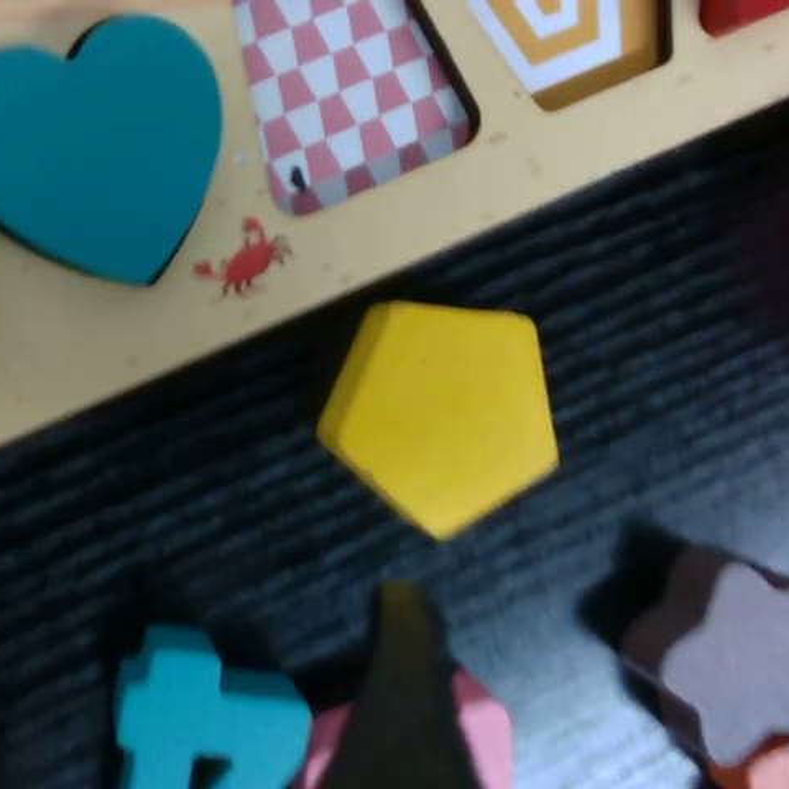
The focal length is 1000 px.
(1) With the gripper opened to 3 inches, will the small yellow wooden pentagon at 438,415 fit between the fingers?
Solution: Yes.
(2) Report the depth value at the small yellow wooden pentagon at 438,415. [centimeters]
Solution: 13.8 centimeters.
